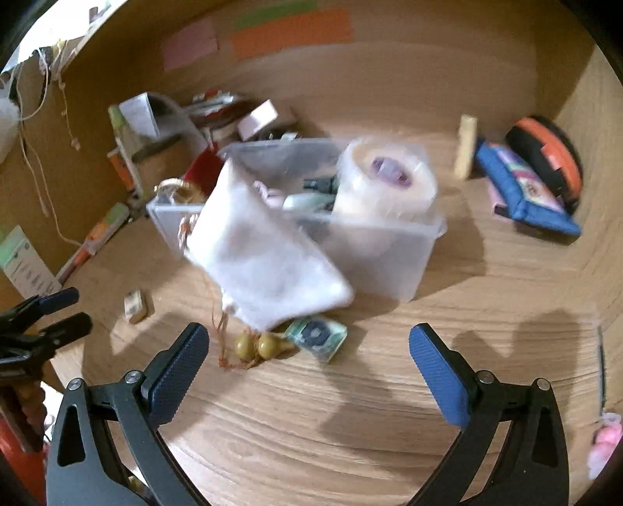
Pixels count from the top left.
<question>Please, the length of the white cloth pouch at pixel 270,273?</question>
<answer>Around 9.3 centimetres</answer>
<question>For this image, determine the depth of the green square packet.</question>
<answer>Around 15.3 centimetres</answer>
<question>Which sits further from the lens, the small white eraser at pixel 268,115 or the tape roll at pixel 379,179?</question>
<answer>The small white eraser</answer>
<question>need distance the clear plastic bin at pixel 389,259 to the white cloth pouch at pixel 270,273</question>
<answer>Around 7.7 centimetres</answer>
